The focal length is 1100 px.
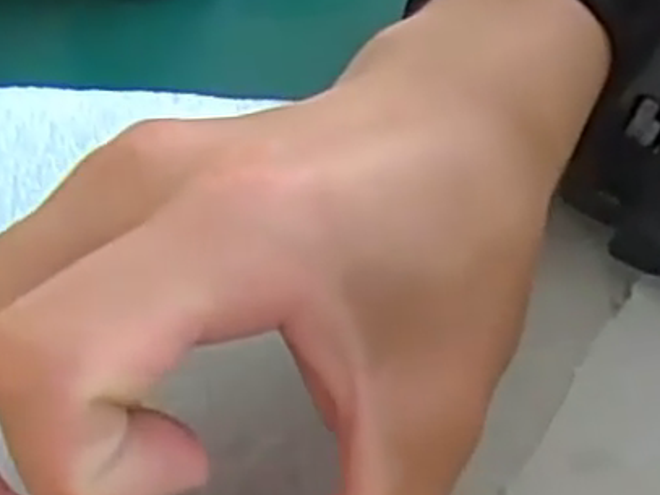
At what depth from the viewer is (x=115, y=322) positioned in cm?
13.9

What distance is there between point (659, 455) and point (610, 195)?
2.41 inches

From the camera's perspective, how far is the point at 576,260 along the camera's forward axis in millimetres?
269

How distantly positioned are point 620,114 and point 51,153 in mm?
137

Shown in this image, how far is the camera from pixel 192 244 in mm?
148

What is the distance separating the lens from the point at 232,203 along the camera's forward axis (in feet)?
0.499

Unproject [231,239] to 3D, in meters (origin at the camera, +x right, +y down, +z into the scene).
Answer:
(-0.014, -0.001, 0.150)

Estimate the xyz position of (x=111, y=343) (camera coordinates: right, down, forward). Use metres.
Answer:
(-0.028, 0.012, 0.138)

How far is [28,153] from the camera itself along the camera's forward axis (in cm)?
26.8

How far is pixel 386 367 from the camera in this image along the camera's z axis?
0.174 m

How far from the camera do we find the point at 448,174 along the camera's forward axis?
188mm

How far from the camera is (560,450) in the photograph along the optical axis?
0.234 meters

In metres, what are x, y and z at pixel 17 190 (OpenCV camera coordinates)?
(-0.076, -0.014, 0.261)

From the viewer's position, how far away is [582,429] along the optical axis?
237mm
